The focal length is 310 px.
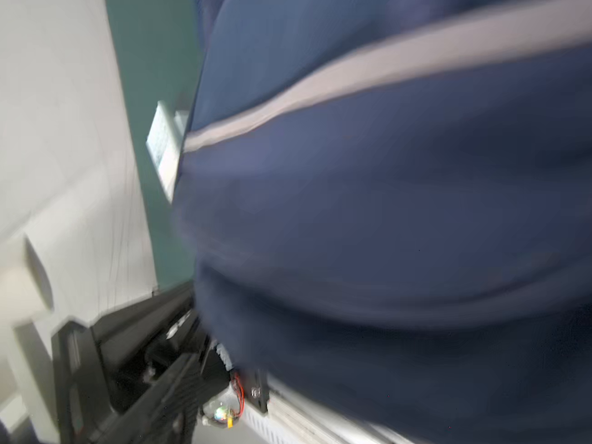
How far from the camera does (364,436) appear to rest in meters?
0.307

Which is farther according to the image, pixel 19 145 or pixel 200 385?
pixel 19 145

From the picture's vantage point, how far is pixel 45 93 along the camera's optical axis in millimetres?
561

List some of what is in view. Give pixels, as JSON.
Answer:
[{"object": "bag", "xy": [452, 191]}]

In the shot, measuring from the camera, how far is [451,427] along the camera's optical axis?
75mm

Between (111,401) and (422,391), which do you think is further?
(111,401)

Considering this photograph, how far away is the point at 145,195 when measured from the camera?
2.086ft

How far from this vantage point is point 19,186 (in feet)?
1.811

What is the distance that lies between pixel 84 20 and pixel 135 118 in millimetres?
209

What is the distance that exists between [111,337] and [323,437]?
0.880 feet

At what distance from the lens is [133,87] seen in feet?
1.865

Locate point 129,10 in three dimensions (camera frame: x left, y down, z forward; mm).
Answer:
(285, -341, 510)

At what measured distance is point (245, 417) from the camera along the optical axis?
1.625ft

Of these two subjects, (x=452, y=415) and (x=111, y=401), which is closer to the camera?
(x=452, y=415)

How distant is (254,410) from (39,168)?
0.543m

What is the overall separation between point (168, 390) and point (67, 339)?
0.149 m

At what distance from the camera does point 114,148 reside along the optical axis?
639 millimetres

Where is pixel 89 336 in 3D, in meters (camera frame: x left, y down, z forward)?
(0.119, 0.061, 0.187)
